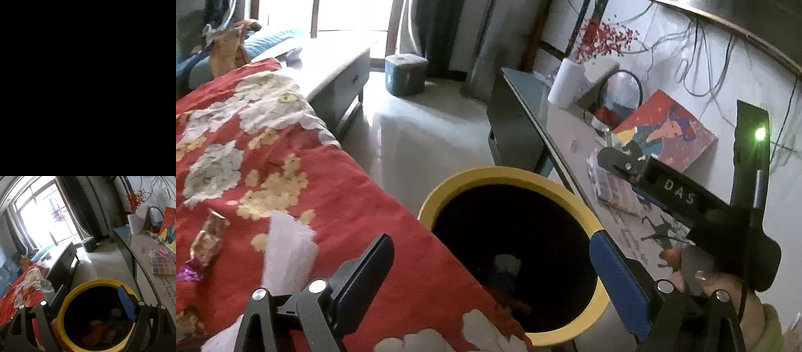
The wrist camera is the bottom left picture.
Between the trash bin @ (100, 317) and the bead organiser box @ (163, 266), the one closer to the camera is the bead organiser box.
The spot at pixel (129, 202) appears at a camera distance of 0.563 metres.
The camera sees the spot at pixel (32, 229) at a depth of 2.101 metres.
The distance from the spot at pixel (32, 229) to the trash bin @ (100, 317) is 2.948 metres.
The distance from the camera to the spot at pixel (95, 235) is 1.834 metres.
